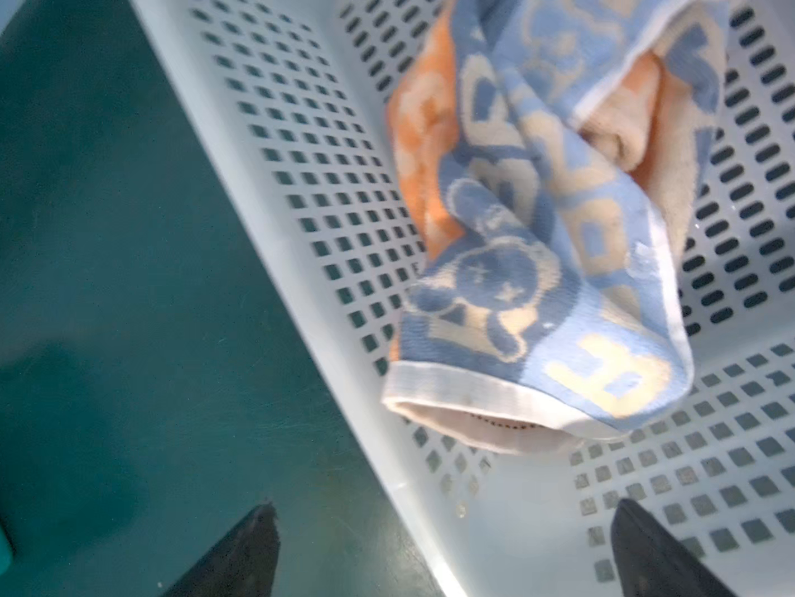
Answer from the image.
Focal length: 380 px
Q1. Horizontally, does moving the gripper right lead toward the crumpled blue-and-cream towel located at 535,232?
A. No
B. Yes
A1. B

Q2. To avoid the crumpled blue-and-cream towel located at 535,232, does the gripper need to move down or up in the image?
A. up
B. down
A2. B

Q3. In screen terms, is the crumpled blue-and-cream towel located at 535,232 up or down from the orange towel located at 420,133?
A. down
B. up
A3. A

